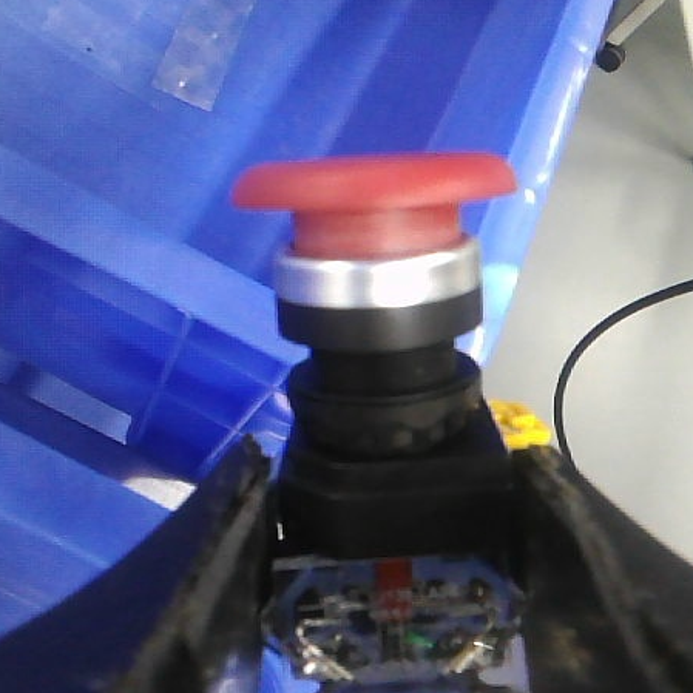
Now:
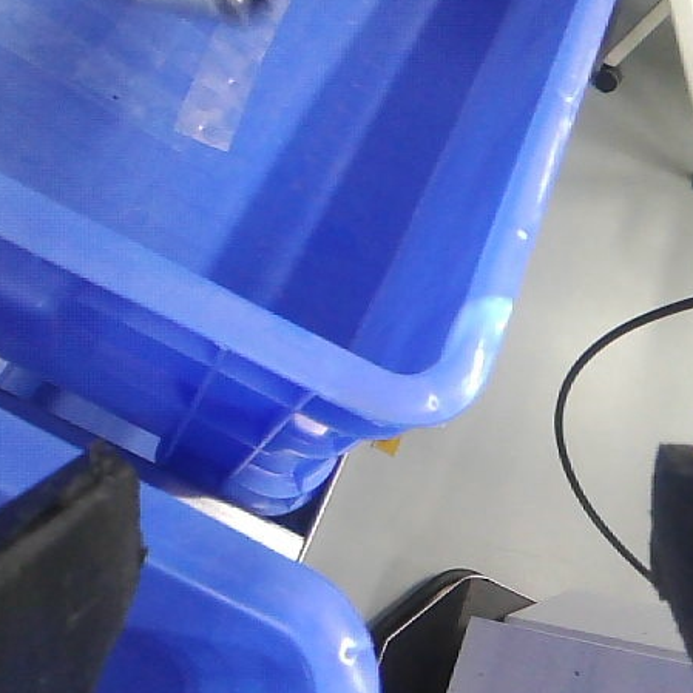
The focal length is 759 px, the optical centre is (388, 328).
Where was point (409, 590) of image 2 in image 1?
hidden
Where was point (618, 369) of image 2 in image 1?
[616, 354]
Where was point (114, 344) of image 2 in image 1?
[70, 311]
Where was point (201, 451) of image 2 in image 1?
[174, 432]
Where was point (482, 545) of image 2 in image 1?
hidden
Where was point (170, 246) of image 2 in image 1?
[146, 211]
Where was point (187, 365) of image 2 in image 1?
[151, 335]
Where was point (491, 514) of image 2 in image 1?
hidden
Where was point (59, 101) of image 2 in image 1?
[27, 51]
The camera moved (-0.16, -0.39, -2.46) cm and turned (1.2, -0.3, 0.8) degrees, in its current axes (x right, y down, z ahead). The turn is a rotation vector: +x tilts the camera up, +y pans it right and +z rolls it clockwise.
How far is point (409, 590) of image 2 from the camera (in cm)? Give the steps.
Same point in image 1: hidden, so can't triangulate
Depth ≈ 103.2 cm
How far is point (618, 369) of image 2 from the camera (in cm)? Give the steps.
Same point in image 1: (616, 354)
Lens distortion: small
Without the rotation = (616, 354) rotated by (-1.2, 0.3, -0.8) degrees = (621, 367)
Disparity in x = 621 - 618 = 3 px, too small to triangulate
Depth ≈ 127.3 cm
